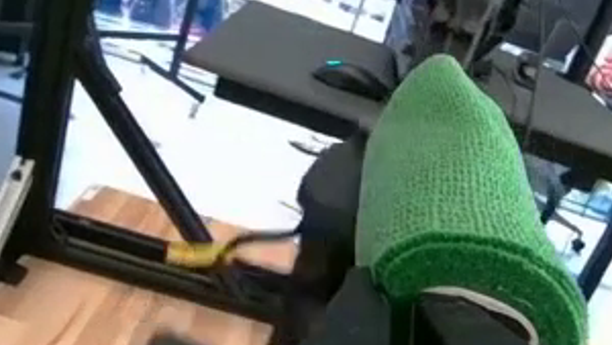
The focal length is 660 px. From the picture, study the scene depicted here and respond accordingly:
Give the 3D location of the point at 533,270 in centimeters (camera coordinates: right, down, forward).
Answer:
(3.3, 1.4, 9.3)

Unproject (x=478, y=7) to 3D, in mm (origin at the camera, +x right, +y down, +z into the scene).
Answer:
(131, -125, 494)

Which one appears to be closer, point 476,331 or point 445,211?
point 476,331

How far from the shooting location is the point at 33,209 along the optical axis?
2.201ft

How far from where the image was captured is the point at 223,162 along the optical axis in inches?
113.05

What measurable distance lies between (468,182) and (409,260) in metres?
0.021

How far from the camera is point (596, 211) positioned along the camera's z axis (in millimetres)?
3157

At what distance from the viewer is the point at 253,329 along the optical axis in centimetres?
68.6

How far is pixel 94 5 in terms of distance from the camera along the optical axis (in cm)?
62.0

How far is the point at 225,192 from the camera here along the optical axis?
263.0cm

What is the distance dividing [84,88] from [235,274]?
241mm

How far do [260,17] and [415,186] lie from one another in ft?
4.252

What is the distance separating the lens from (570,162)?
39.40 inches

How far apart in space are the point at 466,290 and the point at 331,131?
2.943 feet

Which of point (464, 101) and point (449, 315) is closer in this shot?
point (449, 315)

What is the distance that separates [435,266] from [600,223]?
3400mm

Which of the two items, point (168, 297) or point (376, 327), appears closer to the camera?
point (376, 327)

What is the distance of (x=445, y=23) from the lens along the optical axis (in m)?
0.483

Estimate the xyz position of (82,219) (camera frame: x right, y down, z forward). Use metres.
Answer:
(-0.247, 0.053, 0.742)

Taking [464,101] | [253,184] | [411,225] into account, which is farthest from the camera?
[253,184]

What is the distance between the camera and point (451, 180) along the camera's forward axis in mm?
111

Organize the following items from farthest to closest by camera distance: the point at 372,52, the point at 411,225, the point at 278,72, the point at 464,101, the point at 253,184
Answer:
the point at 253,184, the point at 372,52, the point at 278,72, the point at 464,101, the point at 411,225

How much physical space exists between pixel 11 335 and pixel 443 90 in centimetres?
54.9
